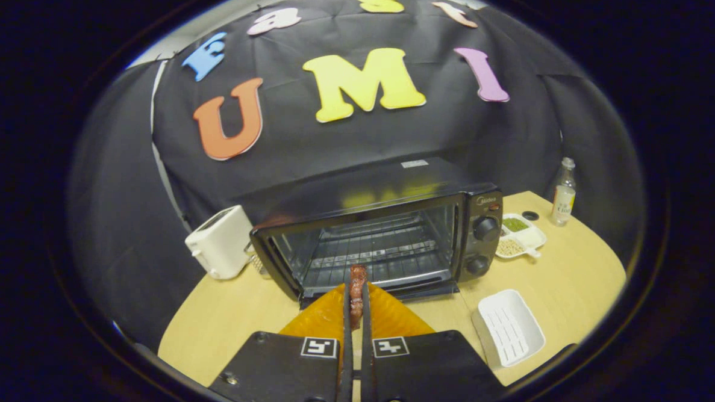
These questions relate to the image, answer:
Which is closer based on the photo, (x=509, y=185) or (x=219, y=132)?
(x=219, y=132)

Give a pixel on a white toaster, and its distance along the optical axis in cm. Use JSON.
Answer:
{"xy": [220, 242], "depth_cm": 39.5}

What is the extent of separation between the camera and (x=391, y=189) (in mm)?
268

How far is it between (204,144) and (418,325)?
0.829 meters

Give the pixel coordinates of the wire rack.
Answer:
(376, 254)

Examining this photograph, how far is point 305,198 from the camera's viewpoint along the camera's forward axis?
0.318 m

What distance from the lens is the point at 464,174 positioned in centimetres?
26.2

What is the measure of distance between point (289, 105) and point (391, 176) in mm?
449

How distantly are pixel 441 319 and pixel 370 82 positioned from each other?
0.708 metres

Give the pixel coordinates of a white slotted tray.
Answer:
(509, 327)

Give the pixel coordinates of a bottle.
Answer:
(563,198)

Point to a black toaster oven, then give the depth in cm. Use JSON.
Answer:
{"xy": [382, 230], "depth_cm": 43.6}

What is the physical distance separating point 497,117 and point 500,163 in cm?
21.9

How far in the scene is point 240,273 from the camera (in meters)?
0.426

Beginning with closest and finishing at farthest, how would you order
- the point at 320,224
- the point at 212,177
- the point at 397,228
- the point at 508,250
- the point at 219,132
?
the point at 320,224 < the point at 508,250 < the point at 397,228 < the point at 219,132 < the point at 212,177

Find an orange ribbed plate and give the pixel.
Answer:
[328, 318]

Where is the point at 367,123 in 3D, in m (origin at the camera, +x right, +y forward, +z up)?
(0.029, 0.553, 0.276)

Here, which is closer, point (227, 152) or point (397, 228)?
point (397, 228)

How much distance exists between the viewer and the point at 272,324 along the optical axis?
0.256m

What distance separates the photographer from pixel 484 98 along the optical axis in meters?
0.498

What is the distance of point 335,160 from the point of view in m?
0.589

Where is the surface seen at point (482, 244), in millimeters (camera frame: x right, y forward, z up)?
(172, 220, -67)

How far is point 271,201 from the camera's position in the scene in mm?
624
